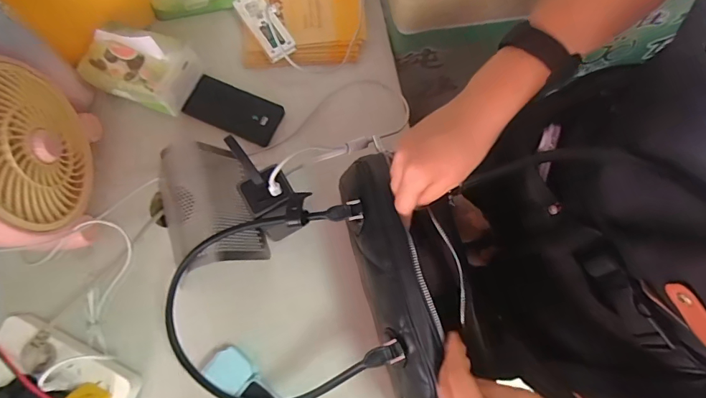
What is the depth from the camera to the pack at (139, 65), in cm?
61.2
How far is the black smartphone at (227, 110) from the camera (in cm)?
63.7
